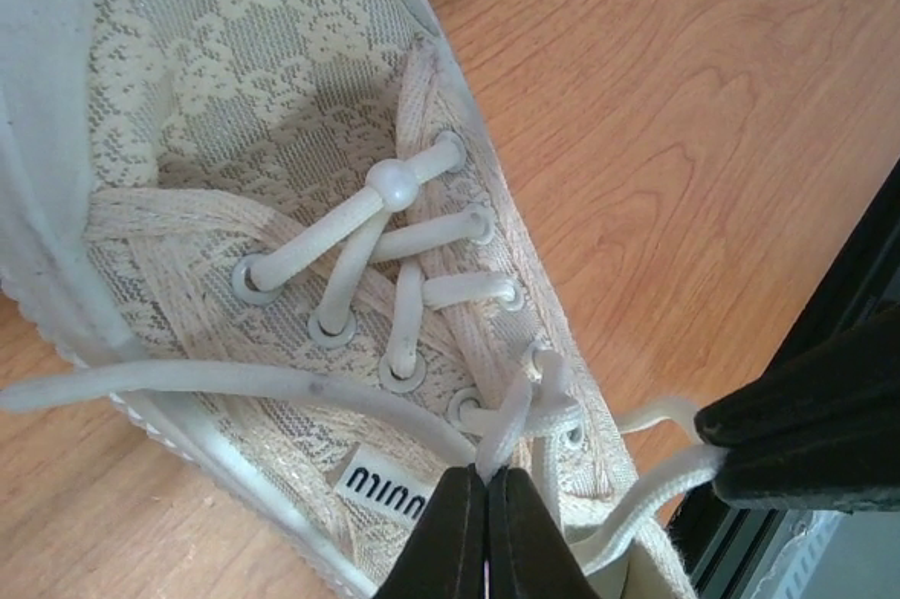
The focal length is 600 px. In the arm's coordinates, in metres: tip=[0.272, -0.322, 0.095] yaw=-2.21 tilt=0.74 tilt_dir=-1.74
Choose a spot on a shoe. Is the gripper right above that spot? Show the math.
Shoe: at (263, 228)
Spot straight below the gripper: (400, 453)
Gap right in the image ≈ -0.021 m
Gap up in the image ≈ 0.043 m
Image right, in the arm's axes = (cos(yaw), sin(yaw)) = (cos(-2.21), sin(-2.21)) = (-0.597, -0.803)
Image up, in the arm's axes = (-sin(yaw), cos(yaw)) = (0.803, -0.597)
Move = gap right * image right + gap up * image up = -0.021 * (-0.597, -0.803) + 0.043 * (0.803, -0.597) = (0.047, -0.009) m
Target = tip + move = (0.272, -0.322) + (0.047, -0.009) = (0.319, -0.331) m
Length of the move = sqrt(0.047^2 + (-0.009)^2) = 0.048 m
Lined up (within 0.02 m)? 0.048 >= 0.02, so no
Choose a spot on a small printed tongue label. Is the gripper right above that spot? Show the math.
Small printed tongue label: at (375, 483)
Spot straight below the gripper: (400, 453)
Gap right in the image ≈ -0.004 m
Gap up in the image ≈ -0.006 m
Image right, in the arm's axes = (cos(yaw), sin(yaw)) = (cos(-2.21), sin(-2.21)) = (-0.597, -0.803)
Image up, in the arm's axes = (-sin(yaw), cos(yaw)) = (0.803, -0.597)
Move = gap right * image right + gap up * image up = -0.004 * (-0.597, -0.803) + (-0.006) * (0.803, -0.597) = (-0.002, 0.007) m
Target = tip + move = (0.272, -0.322) + (-0.002, 0.007) = (0.270, -0.315) m
Length of the move = sqrt((-0.002)^2 + 0.007^2) = 0.007 m
Lined up (within 0.02 m)? 0.007 < 0.02, so yes
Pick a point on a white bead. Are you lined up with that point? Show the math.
White bead: at (391, 178)
Spot straight below the gripper: (400, 453)
Gap right in the image ≈ -0.002 m
Gap up in the image ≈ 0.052 m
Image right, in the arm's axes = (cos(yaw), sin(yaw)) = (cos(-2.21), sin(-2.21)) = (-0.597, -0.803)
Image up, in the arm's axes = (-sin(yaw), cos(yaw)) = (0.803, -0.597)
Move = gap right * image right + gap up * image up = -0.002 * (-0.597, -0.803) + 0.052 * (0.803, -0.597) = (0.043, -0.029) m
Target = tip + move = (0.272, -0.322) + (0.043, -0.029) = (0.315, -0.351) m
Length of the move = sqrt(0.043^2 + (-0.029)^2) = 0.052 m
Lined up (within 0.02 m)? 0.052 >= 0.02, so no
